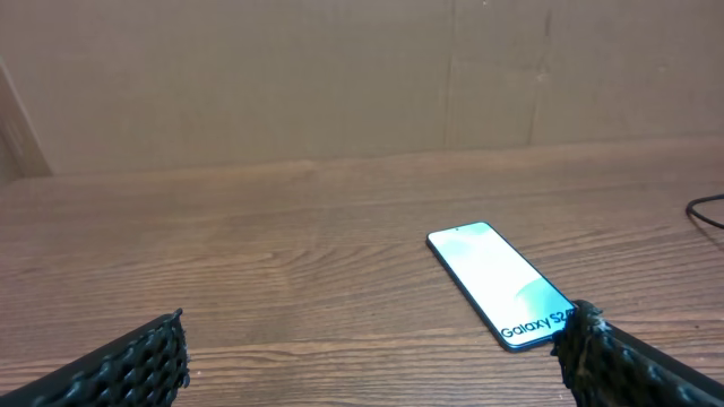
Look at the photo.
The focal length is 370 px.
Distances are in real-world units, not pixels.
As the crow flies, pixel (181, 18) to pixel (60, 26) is 16.6 cm.
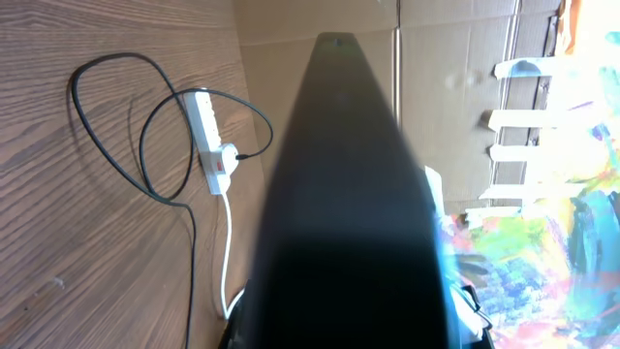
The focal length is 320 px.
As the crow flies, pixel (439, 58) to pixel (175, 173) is 74.0 cm.
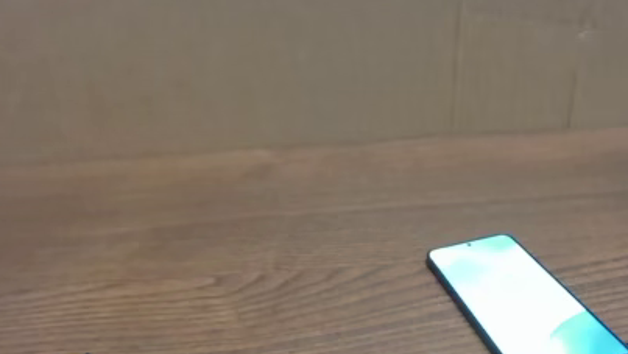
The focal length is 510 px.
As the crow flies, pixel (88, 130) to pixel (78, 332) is 32.0 cm.
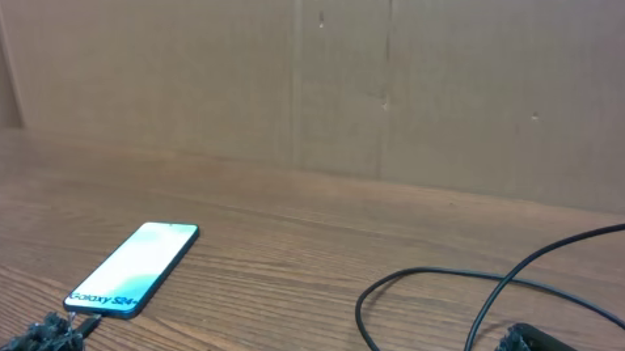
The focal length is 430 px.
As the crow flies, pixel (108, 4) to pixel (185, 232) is 49.0 cm.
